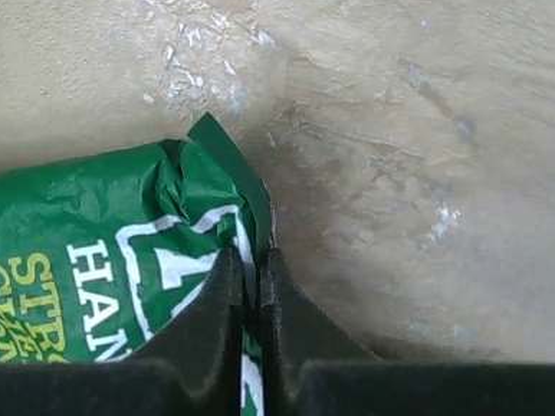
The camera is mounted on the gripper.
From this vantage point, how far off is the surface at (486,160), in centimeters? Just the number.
13.9
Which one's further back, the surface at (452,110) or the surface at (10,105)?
surface at (10,105)
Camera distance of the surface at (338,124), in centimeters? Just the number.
14.6
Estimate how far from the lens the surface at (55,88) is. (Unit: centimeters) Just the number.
17.0
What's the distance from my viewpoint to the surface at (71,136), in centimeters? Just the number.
17.7
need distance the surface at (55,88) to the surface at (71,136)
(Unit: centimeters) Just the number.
1.6
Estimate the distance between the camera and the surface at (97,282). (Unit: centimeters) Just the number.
15.8
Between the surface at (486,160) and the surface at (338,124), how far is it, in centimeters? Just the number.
3.7
